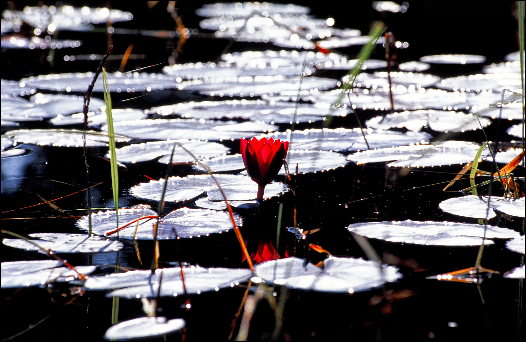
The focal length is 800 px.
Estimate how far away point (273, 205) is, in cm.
158.0
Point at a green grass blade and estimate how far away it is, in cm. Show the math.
Position in the image: (475, 168)
Endpoints: (471, 193), (482, 143)
Size in the image = √((482 − 471)² + (193 − 143)²) = 51 px
Actual size ≈ 10.2 cm
Depth = focal length × actual size ÷ size in the image = 800 × 10.2 ÷ 51 = 160.0 cm
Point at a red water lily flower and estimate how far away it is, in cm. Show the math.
Position in the image: (263, 160)
Endpoints: (258, 199), (266, 138)
Size in the image = √((266 − 258)² + (199 − 138)²) = 62 px
Actual size ≈ 11.9 cm
Depth = focal length × actual size ÷ size in the image = 800 × 11.9 ÷ 62 = 153.5 cm
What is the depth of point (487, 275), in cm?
129.2
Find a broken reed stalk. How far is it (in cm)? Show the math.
Position in the image: (85, 127)
Endpoints: (90, 234), (110, 45)
Size in the image = √((110 − 90)² + (234 − 45)²) = 190 px
Actual size ≈ 35.0 cm
Depth = focal length × actual size ÷ size in the image = 800 × 35.0 ÷ 190 = 147.4 cm
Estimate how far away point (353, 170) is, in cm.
177.1
